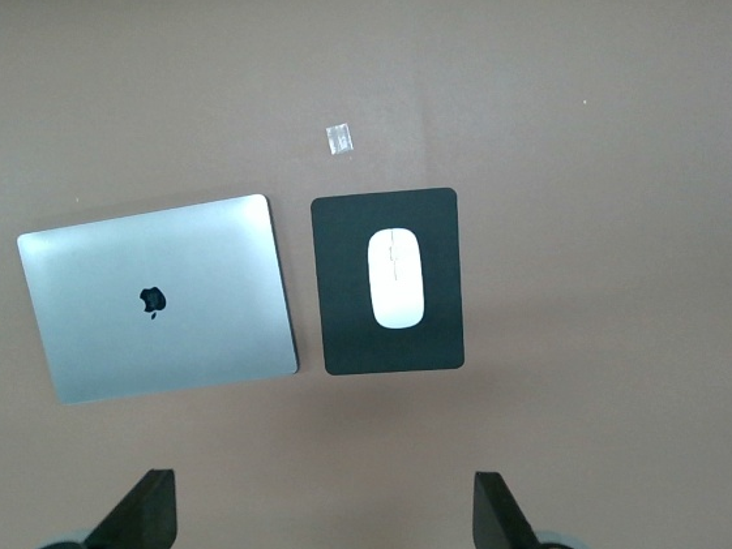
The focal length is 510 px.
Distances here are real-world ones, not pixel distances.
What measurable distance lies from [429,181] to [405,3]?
185 mm

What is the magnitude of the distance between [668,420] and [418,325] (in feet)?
1.020

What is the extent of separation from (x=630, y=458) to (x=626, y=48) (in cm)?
45.5

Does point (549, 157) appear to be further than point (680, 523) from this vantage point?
No

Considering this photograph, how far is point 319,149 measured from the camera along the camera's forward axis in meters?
0.559

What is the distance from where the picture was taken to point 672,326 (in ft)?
1.856

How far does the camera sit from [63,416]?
2.021ft

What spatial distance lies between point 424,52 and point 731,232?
0.383 metres

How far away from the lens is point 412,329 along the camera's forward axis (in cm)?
58.0

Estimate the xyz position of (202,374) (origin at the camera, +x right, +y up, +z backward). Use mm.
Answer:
(-192, -119, -588)

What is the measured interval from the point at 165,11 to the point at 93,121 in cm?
14.5

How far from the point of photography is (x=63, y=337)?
1.934 ft

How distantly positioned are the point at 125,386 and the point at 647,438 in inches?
24.41

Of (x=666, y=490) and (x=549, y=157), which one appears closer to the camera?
(x=549, y=157)

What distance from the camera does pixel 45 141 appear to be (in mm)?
572

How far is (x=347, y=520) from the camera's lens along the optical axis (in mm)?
616

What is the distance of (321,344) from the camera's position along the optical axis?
0.588 metres

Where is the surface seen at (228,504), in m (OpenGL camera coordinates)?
(-0.172, -0.289, -0.621)

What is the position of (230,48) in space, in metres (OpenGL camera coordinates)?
(-0.147, 0.244, -0.550)

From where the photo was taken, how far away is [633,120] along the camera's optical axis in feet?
1.771
